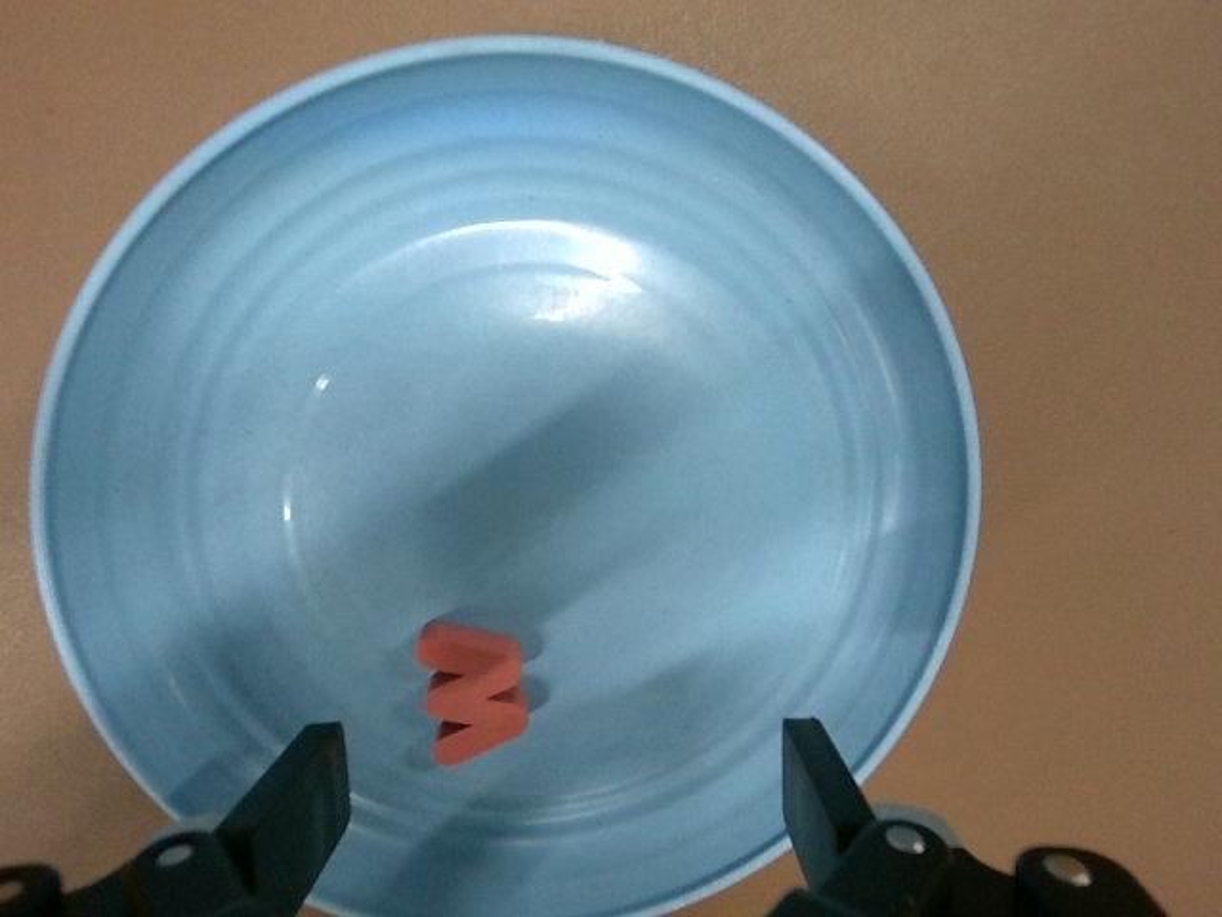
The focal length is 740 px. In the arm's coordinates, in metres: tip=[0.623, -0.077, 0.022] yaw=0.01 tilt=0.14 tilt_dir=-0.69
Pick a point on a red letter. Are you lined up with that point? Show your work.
Red letter: at (474, 692)
Where the gripper would land: (561, 681)
Error right in the picture: about -0.022 m
Error up in the picture: about 0.001 m
Picture right, in the arm's axes = (cos(yaw), sin(yaw)) = (cos(0.01), sin(0.01)) = (1.000, 0.010)
Picture up, in the arm's axes = (-sin(yaw), cos(yaw)) = (-0.010, 1.000)
Move = error right * picture right + error up * picture up = -0.022 * (1.000, 0.010) + 0.001 * (-0.010, 1.000) = (-0.022, 0.001) m
Goal = tip + move = (0.623, -0.077) + (-0.022, 0.001) = (0.601, -0.076) m
Distance to move = sqrt((-0.022)^2 + 0.001^2) = 0.022 m
Lined up (within 0.02 m)? 0.022 >= 0.02, so no
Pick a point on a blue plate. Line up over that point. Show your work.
Blue plate: at (573, 342)
Where the gripper would land: (561, 681)
Error right in the picture: about 0.005 m
Error up in the picture: about 0.084 m
Picture right, in the arm's axes = (cos(yaw), sin(yaw)) = (cos(0.01), sin(0.01)) = (1.000, 0.010)
Picture up, in the arm's axes = (-sin(yaw), cos(yaw)) = (-0.010, 1.000)
Move = error right * picture right + error up * picture up = 0.005 * (1.000, 0.010) + 0.084 * (-0.010, 1.000) = (0.004, 0.084) m
Goal = tip + move = (0.623, -0.077) + (0.004, 0.084) = (0.627, 0.007) m
Distance to move = sqrt(0.004^2 + 0.084^2) = 0.084 m
Lined up before moving (within 0.02 m)? 0.084 >= 0.02, so no
